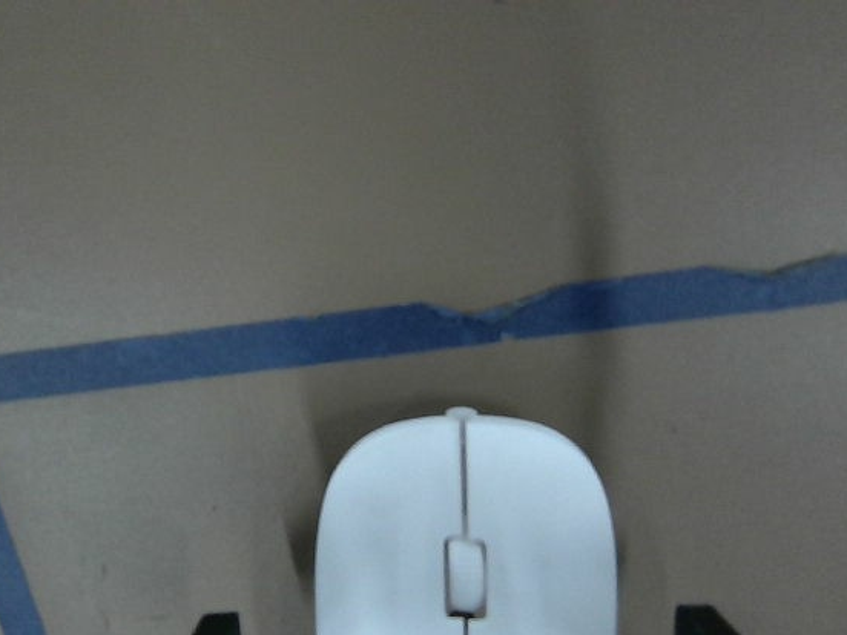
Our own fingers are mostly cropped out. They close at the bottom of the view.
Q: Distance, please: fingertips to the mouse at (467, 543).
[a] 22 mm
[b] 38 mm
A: b
